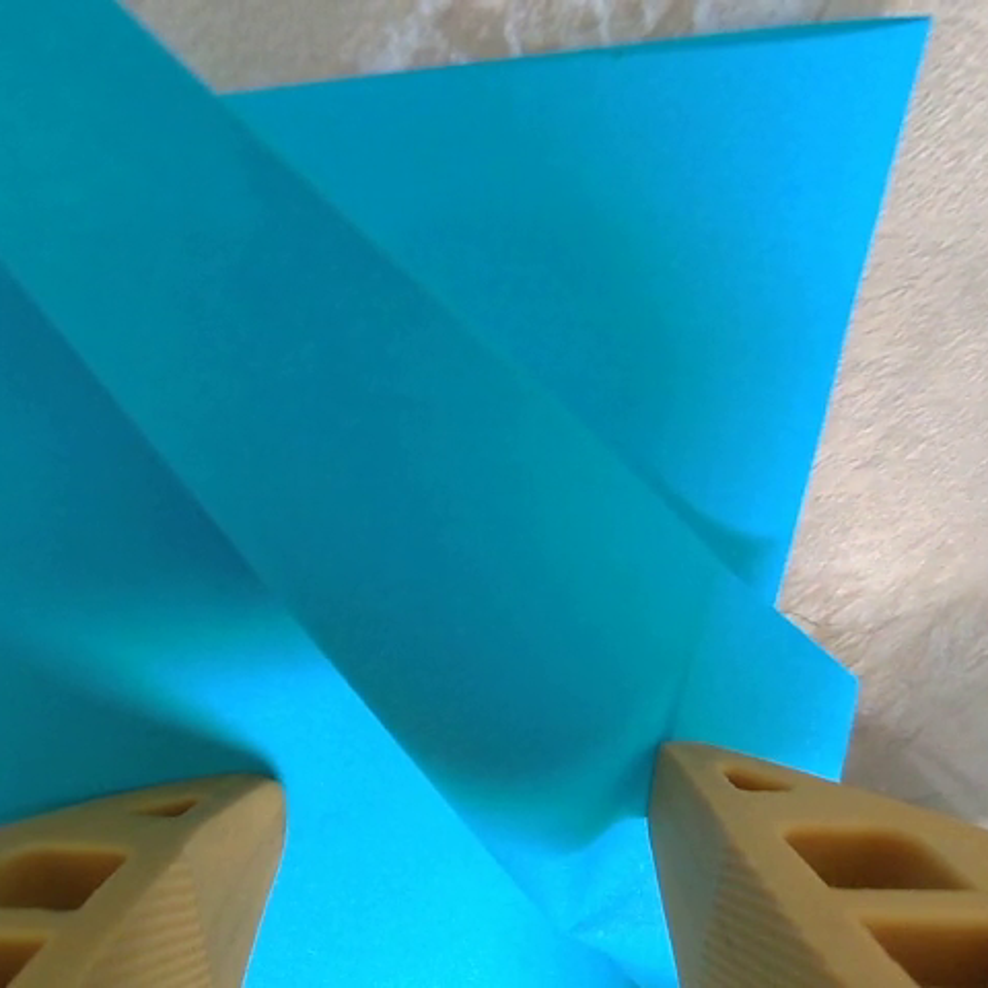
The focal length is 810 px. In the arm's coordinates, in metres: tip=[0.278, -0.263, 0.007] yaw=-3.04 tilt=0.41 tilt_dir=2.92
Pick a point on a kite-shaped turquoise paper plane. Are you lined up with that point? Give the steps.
Kite-shaped turquoise paper plane: at (338, 437)
Where the gripper would land: (445, 781)
Error right in the image ≈ -0.008 m
Error up in the image ≈ 0.046 m
Image right, in the arm's axes = (cos(yaw), sin(yaw)) = (cos(-3.04), sin(-3.04)) = (-0.995, -0.101)
Image up, in the arm's axes = (-sin(yaw), cos(yaw)) = (0.101, -0.995)
Move = error right * image right + error up * image up = -0.008 * (-0.995, -0.101) + 0.046 * (0.101, -0.995) = (0.013, -0.045) m
Goal = tip + move = (0.278, -0.263) + (0.013, -0.045) = (0.291, -0.308) m
Distance to move = sqrt(0.013^2 + (-0.045)^2) = 0.047 m
Lined up (within 0.02 m)? 0.047 >= 0.02, so no
